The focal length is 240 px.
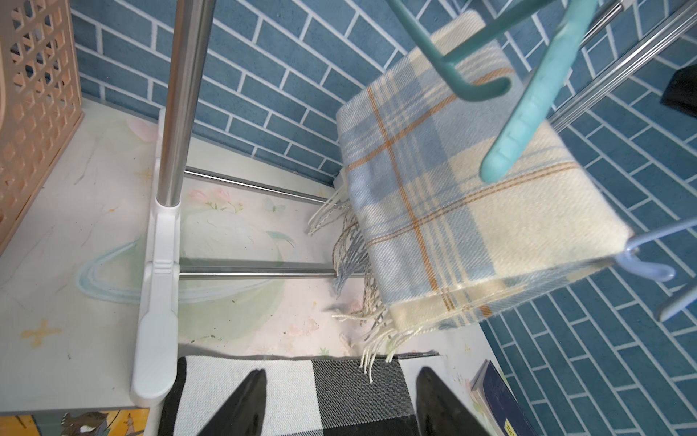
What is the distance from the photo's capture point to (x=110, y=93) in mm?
373

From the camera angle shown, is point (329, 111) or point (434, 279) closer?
point (434, 279)

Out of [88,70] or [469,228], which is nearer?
[469,228]

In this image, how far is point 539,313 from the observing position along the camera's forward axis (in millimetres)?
618

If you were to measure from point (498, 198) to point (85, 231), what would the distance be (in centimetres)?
42.9

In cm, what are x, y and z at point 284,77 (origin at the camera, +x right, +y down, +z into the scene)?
(-9.7, -25.5, 42.4)

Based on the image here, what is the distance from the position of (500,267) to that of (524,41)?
0.526m

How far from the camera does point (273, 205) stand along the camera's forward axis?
0.468 metres

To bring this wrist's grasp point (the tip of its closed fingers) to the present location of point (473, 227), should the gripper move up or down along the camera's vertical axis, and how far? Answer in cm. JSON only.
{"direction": "up", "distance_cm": 5.5}

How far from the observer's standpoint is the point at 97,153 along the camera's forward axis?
33.1cm

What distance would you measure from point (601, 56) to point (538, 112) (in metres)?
0.742

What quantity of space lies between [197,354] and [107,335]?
3.37 inches

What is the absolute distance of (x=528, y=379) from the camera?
2.011 ft

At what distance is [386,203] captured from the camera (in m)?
0.273

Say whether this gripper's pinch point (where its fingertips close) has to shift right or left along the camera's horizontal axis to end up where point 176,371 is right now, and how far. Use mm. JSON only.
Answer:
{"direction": "left", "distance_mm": 153}

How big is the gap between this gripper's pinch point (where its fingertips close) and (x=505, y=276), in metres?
0.169

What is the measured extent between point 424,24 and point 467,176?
346 millimetres

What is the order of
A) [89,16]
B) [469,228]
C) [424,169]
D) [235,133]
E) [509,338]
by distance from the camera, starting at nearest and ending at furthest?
[469,228], [424,169], [89,16], [235,133], [509,338]

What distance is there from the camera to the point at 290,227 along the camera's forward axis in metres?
0.462

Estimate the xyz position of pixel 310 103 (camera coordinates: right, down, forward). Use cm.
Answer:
(-5.8, -23.7, 47.5)

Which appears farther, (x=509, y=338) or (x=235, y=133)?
(x=509, y=338)

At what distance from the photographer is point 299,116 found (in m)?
0.491

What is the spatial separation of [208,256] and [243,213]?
0.099 metres

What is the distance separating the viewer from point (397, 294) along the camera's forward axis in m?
0.253

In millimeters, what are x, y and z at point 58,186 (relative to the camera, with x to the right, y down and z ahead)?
(-330, -52, 285)

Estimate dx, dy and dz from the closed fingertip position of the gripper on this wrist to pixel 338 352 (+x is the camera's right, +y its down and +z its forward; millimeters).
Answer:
(-4, 122, 283)

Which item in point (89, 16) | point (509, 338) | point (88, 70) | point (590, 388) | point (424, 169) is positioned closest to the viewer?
point (424, 169)
